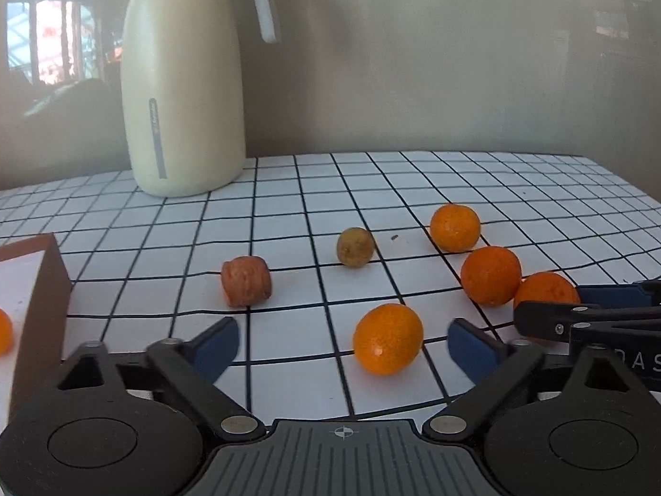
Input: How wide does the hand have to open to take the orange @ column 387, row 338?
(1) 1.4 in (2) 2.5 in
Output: (1)
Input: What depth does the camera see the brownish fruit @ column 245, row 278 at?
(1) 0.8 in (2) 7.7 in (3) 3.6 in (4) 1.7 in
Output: (2)
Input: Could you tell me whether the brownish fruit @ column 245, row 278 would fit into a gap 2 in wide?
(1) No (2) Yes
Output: (2)
